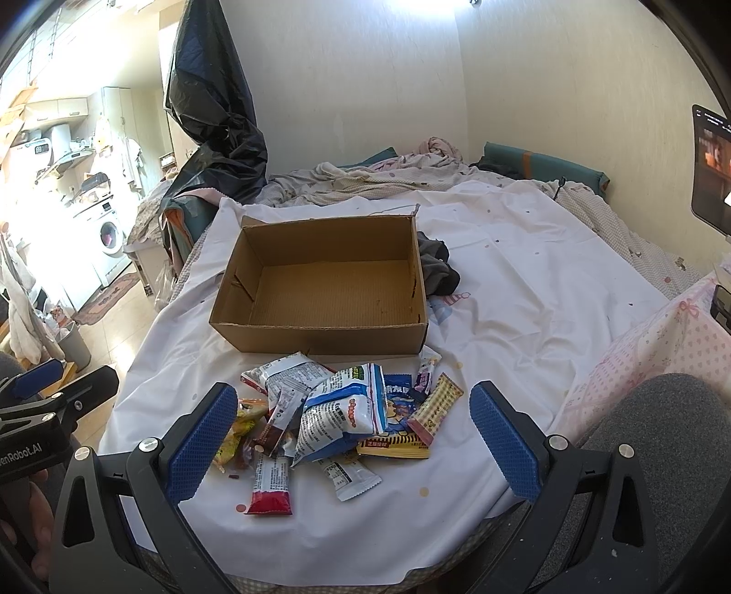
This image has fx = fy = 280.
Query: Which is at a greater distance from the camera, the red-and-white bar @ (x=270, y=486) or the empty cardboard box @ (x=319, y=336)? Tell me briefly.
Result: The empty cardboard box is the more distant one.
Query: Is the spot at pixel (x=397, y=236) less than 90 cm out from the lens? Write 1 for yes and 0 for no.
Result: 1
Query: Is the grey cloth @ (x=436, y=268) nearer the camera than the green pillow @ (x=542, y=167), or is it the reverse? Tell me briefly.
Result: The grey cloth is nearer.
